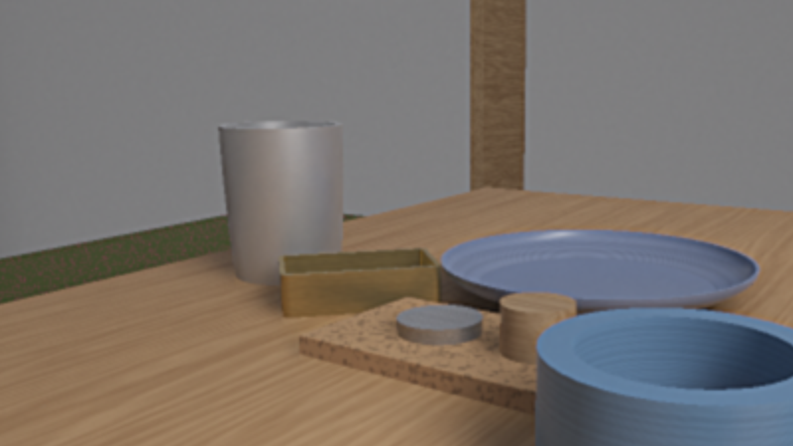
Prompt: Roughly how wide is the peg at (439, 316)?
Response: ~43mm

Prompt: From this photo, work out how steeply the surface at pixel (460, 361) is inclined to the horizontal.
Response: ~1 deg

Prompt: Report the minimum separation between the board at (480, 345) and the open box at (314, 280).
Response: ~8mm

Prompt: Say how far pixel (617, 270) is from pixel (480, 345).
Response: ~204mm

